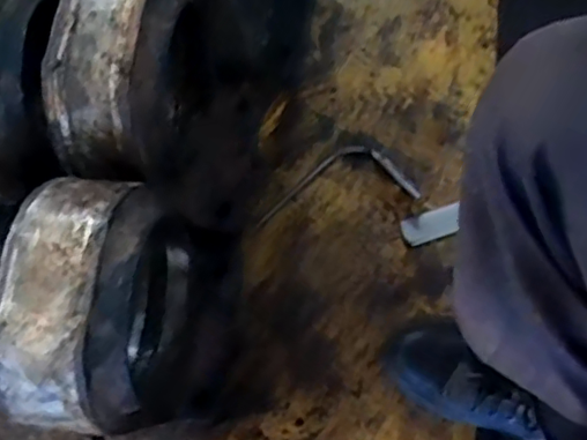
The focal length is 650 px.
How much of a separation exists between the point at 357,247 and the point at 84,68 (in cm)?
40.1

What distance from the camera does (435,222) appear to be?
0.85 m

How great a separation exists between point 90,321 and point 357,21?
25.41 inches

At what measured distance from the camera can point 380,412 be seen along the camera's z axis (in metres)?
0.78

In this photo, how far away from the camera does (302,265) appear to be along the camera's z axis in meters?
0.82

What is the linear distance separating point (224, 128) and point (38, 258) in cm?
34.9

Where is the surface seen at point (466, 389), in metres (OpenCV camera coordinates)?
(0.193, 0.189, 0.722)

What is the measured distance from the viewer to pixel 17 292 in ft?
1.72

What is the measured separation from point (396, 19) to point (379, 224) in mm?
328

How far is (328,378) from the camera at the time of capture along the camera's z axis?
800 millimetres

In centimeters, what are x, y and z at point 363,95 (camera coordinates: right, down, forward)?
(10.0, -17.8, 92.3)

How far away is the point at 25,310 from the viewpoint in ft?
1.70

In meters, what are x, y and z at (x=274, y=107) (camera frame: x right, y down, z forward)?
(-0.026, -0.155, 0.895)

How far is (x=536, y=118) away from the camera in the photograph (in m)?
0.36

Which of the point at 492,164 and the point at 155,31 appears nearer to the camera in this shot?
the point at 492,164

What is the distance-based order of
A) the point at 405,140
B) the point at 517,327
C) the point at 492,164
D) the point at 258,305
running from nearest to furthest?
the point at 492,164 → the point at 517,327 → the point at 258,305 → the point at 405,140

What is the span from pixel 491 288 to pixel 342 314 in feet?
0.88

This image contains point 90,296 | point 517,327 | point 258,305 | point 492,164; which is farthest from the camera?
point 258,305

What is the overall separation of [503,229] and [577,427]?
11.64 inches

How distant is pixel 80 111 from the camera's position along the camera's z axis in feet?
1.95

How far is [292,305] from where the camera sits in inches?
32.11

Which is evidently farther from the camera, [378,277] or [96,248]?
[378,277]
